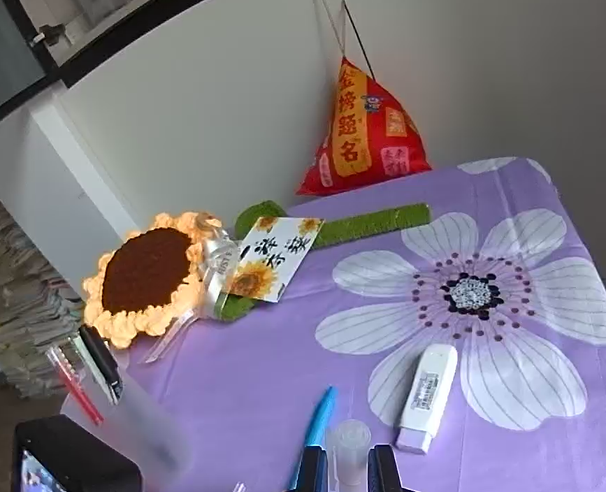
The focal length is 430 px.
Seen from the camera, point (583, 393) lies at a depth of 22.1 cm.
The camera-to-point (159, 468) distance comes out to 28.6 cm.
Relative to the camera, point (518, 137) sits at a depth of 64.5 cm.
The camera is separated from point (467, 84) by 61.1 cm.
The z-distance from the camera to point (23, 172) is 72.7 cm.
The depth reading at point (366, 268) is 40.3 cm.
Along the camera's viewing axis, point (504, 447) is 21.9 cm out.
